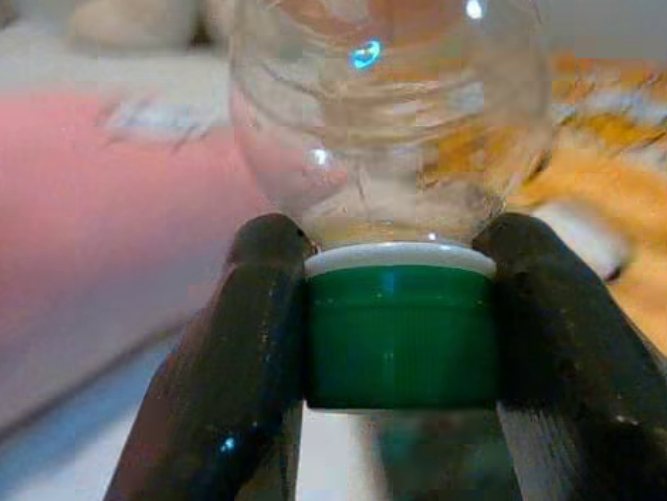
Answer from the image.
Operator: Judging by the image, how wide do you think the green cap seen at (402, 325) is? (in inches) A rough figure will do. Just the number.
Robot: 1
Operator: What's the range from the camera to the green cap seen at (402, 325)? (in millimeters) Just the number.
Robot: 73
